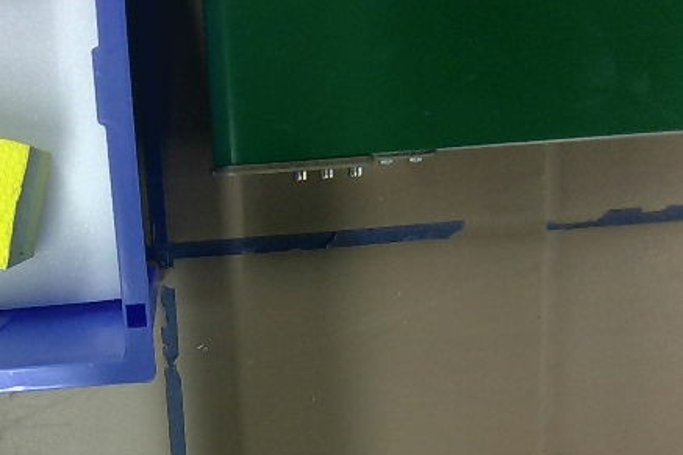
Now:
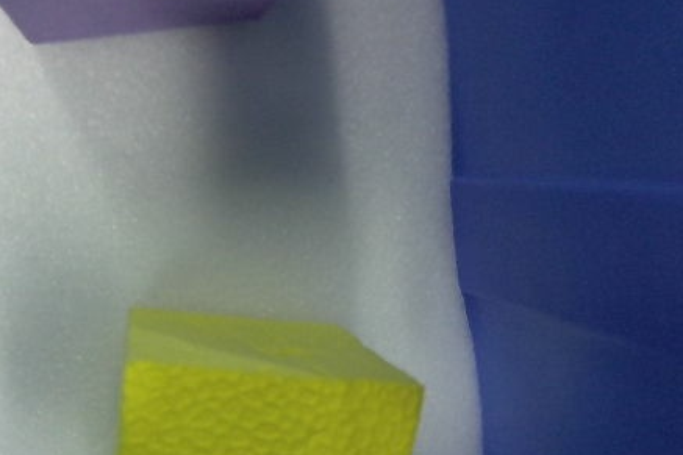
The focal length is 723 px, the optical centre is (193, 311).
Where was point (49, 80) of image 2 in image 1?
out of view
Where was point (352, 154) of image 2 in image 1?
[60, 64]
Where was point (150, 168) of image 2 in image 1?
out of view
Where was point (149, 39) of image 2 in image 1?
out of view
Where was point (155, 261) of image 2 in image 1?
out of view
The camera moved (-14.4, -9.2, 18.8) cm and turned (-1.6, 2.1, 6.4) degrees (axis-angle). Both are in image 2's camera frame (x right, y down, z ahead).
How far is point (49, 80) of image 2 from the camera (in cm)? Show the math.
In image 1: out of view, so can't triangulate
Depth ≈ 18.6 cm
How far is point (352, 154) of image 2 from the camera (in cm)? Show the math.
In image 1: (60, 64)
Lens distortion: small
Corrected for the turn = (60, 64) rotated by (1.6, -2.1, -6.4) degrees = (3, 57)
Parallax in x = 3 − 352 = -349 px
Pixels from centre = 3 − 193 = -190 px
Depth = (focal length × move right − pixels from centre × move ahead) / parallax = (723 × (-14.4) − (-190) × 18.8) / (-349) = (-10411.2 − (-3572)) / (-349) = -6839.2 / (-349) = 19.6 cm
